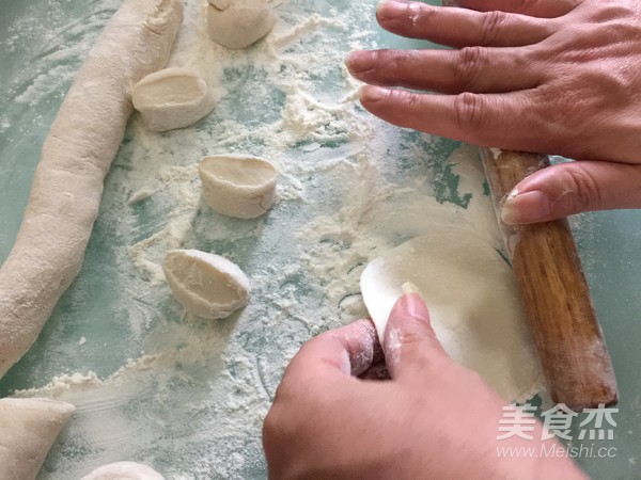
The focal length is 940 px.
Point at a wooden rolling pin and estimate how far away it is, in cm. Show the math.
Pixel: (553, 293)
Edge pixels: (502, 150), (594, 406)
Apparent span = √((594 - 502)² + (406 - 150)²) = 272 px
True span ≈ 11.5 cm
Distance = focal length · true span / apparent span = 940 · 11.5 / 272 = 39.7 cm
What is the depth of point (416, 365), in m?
0.376
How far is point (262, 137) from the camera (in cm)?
47.7
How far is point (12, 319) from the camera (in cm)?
43.1
